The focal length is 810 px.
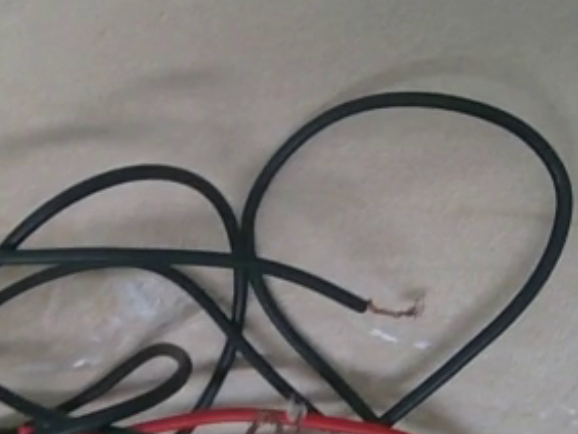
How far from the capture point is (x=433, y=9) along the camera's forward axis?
178 mm

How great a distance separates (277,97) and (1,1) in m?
0.073

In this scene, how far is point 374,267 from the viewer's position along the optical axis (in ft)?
0.611

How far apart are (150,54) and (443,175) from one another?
73 mm

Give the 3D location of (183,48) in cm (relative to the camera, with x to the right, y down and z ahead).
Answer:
(-2.5, -3.9, 18.7)

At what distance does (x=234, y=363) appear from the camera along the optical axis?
0.639 ft

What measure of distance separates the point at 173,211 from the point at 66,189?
1.11 inches

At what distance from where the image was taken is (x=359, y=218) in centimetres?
18.5

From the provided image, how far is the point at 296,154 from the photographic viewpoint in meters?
0.186

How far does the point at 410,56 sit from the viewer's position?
7.07 inches

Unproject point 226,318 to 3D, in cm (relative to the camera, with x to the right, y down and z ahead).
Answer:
(-1.5, 2.4, 19.1)

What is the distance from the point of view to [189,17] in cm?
18.6

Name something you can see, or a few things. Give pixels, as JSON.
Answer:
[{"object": "cables", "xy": [144, 371]}]

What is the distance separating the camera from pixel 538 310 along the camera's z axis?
0.182 m

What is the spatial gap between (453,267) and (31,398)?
0.367 ft

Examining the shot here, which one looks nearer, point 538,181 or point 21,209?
point 538,181
